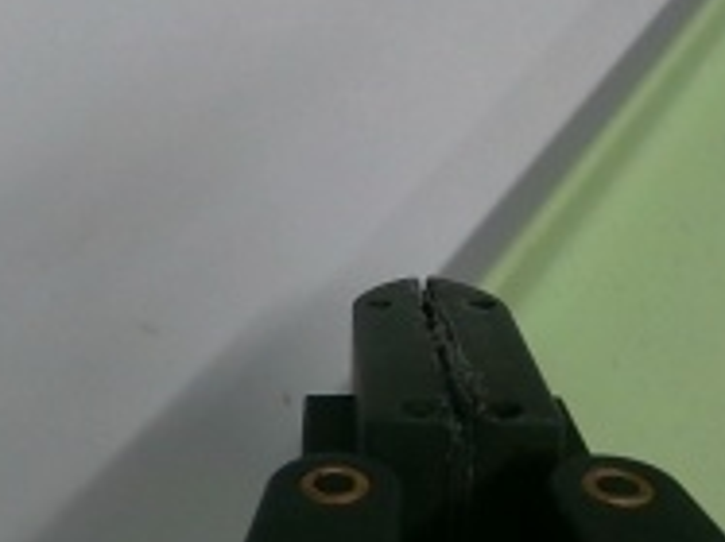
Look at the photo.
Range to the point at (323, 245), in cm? 14.1 cm
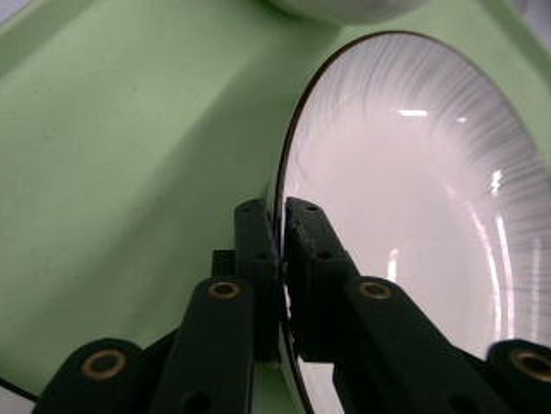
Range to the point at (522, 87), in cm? 27.1 cm
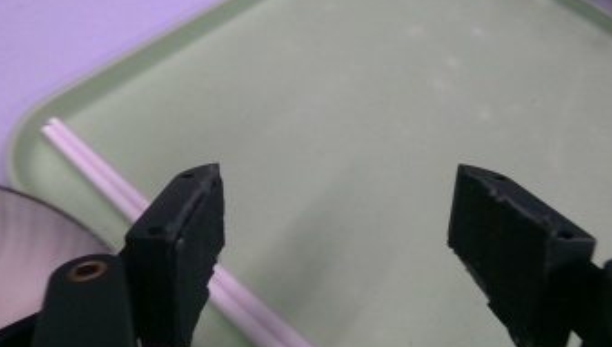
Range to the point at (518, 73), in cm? 26.7 cm
